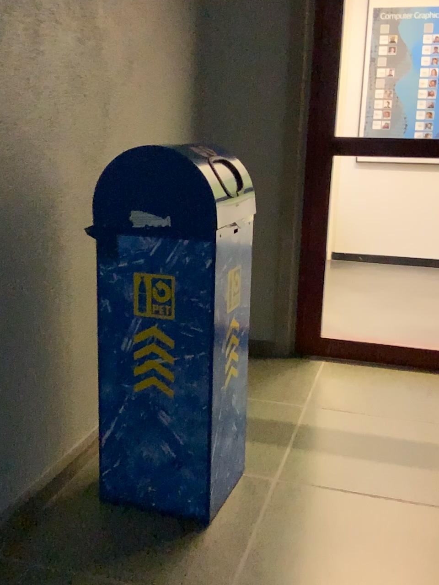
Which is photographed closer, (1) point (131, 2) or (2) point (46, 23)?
(2) point (46, 23)

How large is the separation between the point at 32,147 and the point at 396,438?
1699 millimetres

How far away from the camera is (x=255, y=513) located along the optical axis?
2.21 meters

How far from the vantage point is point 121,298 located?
2078mm

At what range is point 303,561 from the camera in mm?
1978

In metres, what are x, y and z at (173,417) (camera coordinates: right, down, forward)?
(-0.13, 0.36, 2.09)

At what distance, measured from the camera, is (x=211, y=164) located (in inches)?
80.7

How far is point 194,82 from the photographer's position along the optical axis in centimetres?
351

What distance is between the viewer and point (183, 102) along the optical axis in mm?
3401

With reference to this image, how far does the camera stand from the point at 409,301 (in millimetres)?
4673

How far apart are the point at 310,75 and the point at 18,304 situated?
201 centimetres

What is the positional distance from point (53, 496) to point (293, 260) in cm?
183

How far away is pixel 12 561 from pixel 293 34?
259cm

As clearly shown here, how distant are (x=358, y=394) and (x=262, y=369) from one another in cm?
50

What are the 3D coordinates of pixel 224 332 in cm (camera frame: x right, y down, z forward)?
(2, 12, 222)

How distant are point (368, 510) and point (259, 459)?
45 centimetres

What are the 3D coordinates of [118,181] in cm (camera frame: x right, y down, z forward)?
(-28, -31, 199)

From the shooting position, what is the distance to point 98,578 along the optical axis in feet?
6.12

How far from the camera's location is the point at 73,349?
7.69ft
